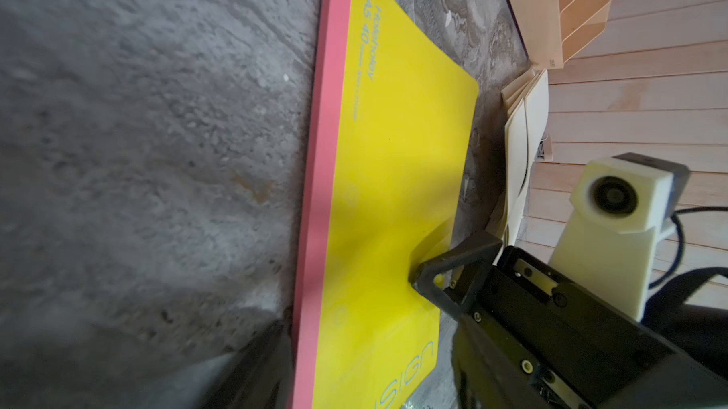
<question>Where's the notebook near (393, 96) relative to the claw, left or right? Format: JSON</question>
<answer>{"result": "right"}</answer>
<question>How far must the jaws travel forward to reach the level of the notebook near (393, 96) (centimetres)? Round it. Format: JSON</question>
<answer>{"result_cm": 7}</answer>
